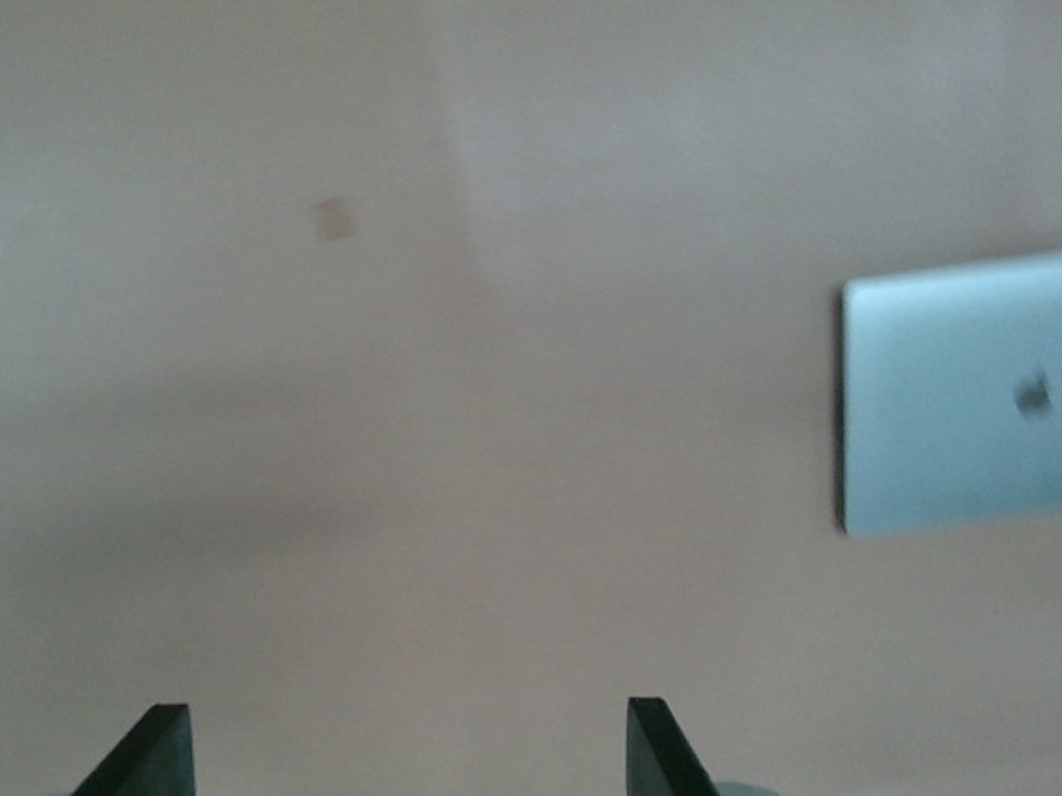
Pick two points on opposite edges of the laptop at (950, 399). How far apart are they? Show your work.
Real span ≈ 21.3 cm
Opposite edges: (950, 266), (950, 523)
Span in pixels = 523 - 266 = 257 px
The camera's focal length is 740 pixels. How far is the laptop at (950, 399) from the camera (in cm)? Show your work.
Distance from the camera = focal length × real span / span in pixels = 740 × 21.3 / 257 = 61.3 cm
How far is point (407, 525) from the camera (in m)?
0.597
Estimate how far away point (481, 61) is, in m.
0.508
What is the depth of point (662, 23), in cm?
50.6
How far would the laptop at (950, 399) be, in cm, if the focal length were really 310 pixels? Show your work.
Distance from the camera = focal length × real span / span in pixels = 310 × 21.3 / 257 = 25.7 cm
